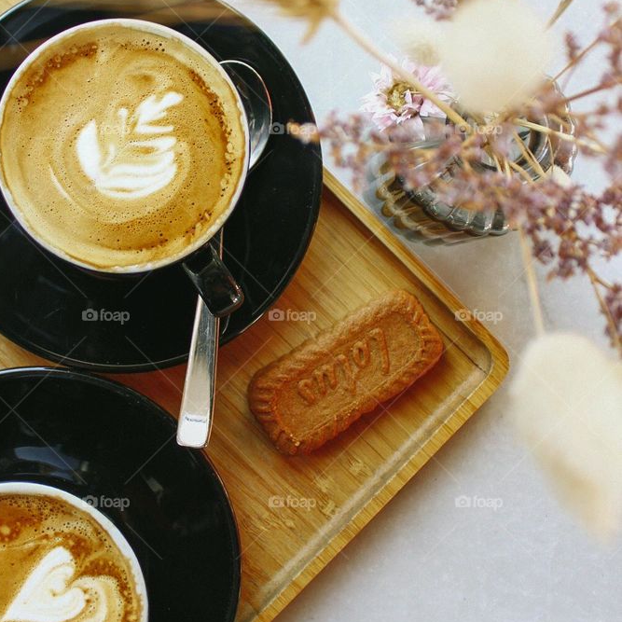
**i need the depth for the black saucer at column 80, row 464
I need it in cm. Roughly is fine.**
46 cm

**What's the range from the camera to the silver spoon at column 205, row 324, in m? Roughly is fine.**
0.45 m

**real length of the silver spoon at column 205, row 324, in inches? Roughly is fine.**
5 in

